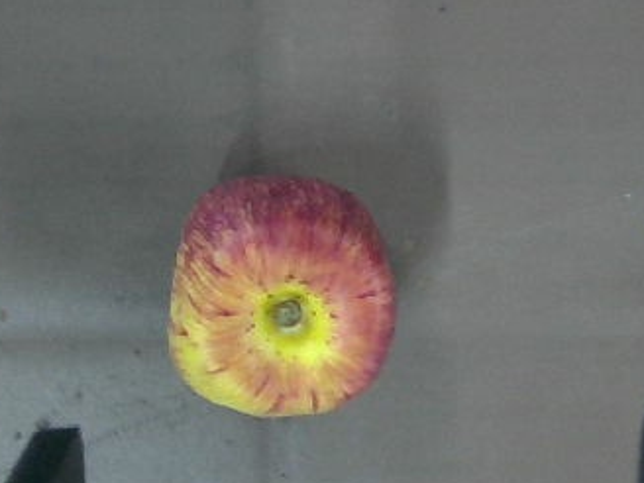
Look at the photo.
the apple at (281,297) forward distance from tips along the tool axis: 8.5 centimetres
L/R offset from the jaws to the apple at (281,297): Left by 1.4 centimetres
